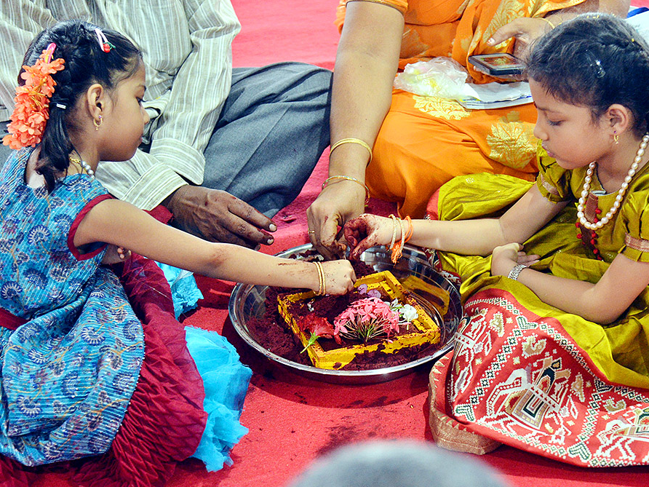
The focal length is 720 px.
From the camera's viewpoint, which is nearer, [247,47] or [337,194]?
[337,194]

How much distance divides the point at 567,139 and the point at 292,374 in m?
1.02

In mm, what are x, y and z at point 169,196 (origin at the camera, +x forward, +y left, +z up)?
(2494, 531, 159)

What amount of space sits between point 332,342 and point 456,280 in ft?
1.58

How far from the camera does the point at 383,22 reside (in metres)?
2.69

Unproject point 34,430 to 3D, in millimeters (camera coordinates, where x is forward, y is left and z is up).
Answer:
(1781, 704, -454)

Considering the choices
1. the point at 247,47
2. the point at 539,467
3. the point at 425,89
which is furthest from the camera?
the point at 247,47

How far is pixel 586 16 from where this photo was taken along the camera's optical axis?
1.80 metres

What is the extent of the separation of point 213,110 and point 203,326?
33.3 inches

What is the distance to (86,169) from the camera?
192 centimetres

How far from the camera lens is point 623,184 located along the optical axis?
6.07ft

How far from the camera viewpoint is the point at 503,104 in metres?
2.64

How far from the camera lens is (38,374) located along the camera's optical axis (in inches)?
70.8

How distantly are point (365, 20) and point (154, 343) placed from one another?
4.87ft

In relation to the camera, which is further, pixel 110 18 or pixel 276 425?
pixel 110 18

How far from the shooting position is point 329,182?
7.99 feet

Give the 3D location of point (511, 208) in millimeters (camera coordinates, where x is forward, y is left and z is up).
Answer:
(2267, -590, 110)

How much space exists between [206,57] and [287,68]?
1.36 ft

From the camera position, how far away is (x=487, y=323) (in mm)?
1886

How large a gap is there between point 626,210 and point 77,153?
1425 millimetres

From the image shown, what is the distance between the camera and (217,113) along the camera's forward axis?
2789 millimetres

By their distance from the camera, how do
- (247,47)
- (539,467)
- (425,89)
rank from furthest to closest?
1. (247,47)
2. (425,89)
3. (539,467)

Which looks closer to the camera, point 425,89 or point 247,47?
point 425,89
